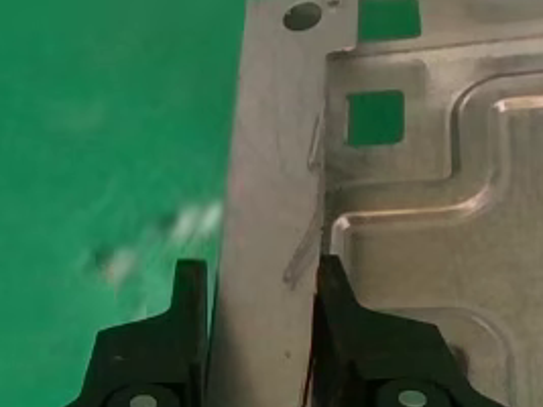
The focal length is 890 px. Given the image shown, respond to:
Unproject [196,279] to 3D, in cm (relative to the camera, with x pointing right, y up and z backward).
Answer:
(-1.4, -1.4, -15.5)

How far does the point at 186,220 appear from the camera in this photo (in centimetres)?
22.3

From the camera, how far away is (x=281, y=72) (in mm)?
186

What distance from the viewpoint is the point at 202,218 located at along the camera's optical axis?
222 millimetres

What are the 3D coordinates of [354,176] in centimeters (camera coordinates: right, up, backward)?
(1.7, 0.6, -19.4)

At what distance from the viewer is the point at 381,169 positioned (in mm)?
193

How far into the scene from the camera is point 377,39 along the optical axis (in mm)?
204

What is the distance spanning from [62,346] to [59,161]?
0.053 meters

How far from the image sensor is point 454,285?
17.9cm

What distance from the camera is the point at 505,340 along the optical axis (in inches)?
6.73

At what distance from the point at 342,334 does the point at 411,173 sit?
63 millimetres

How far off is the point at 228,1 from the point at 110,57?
0.121ft

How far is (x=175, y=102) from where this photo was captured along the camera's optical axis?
238 mm

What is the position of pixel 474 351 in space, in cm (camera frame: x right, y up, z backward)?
(3.9, -2.8, -17.2)

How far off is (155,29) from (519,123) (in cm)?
10.7

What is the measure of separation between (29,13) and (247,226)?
0.447 feet

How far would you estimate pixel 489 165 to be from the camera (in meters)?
0.188
